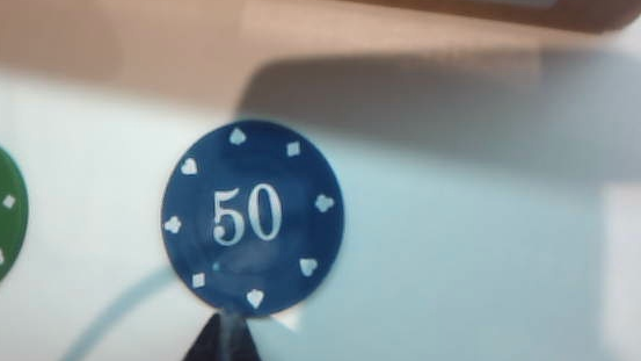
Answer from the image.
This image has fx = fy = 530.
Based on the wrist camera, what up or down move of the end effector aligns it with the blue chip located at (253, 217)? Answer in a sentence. For the arm to point straight at the blue chip located at (253, 217), its up/down shift in the gripper's own frame is 7 millimeters up.
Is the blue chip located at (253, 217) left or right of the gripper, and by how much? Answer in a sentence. The left-right offset of the blue chip located at (253, 217) with respect to the end effector is 4 millimeters right.
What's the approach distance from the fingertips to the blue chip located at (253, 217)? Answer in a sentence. The remaining forward travel before the fingers are even with the blue chip located at (253, 217) is 18 millimeters.
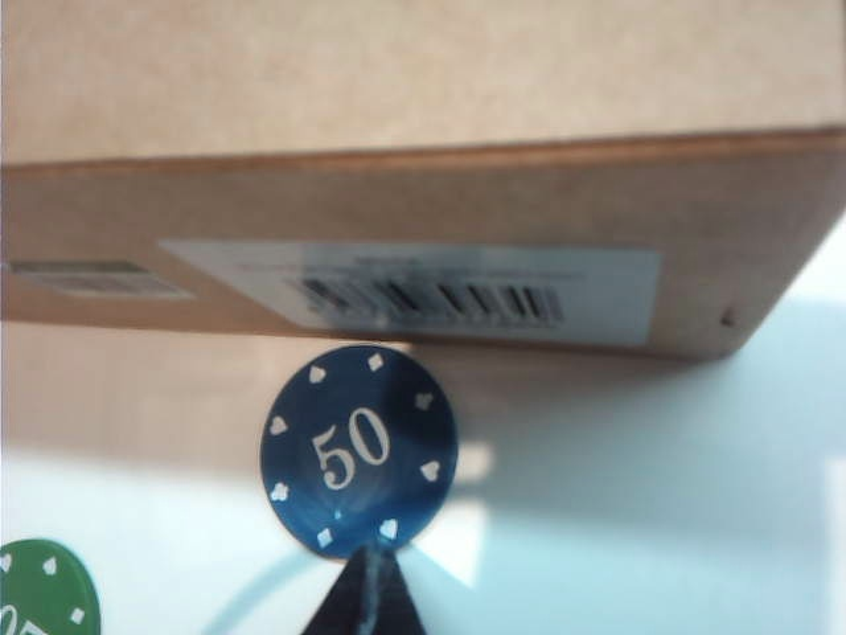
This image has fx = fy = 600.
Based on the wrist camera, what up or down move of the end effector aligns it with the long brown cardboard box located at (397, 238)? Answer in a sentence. For the arm to point straight at the long brown cardboard box located at (397, 238), its up/down shift in the gripper's own frame is 55 millimeters up.
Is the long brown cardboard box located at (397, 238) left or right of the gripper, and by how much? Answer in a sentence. The left-right offset of the long brown cardboard box located at (397, 238) with respect to the end effector is 5 millimeters right.
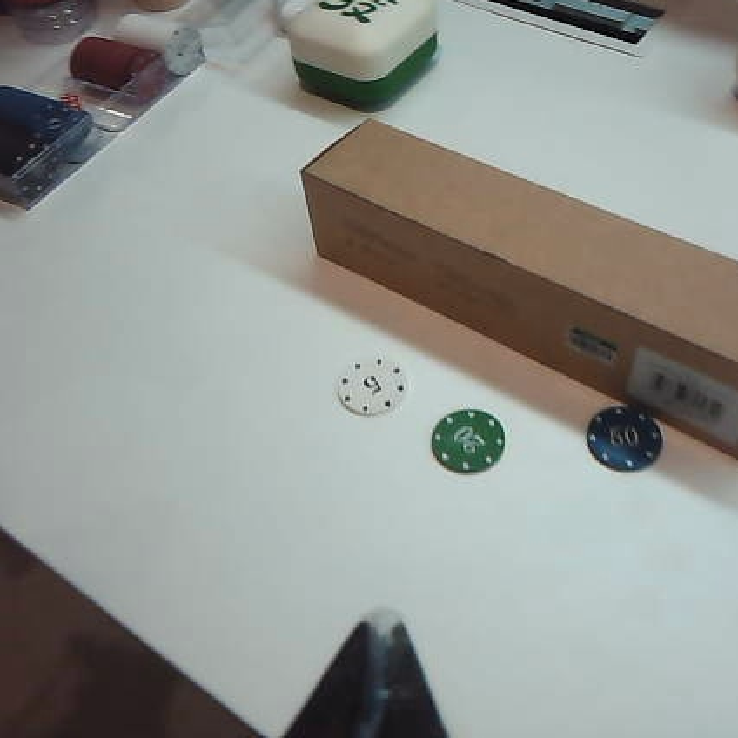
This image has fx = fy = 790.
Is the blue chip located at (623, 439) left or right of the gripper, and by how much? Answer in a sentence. The left-right offset of the blue chip located at (623, 439) with respect to the end effector is 92 millimeters right.
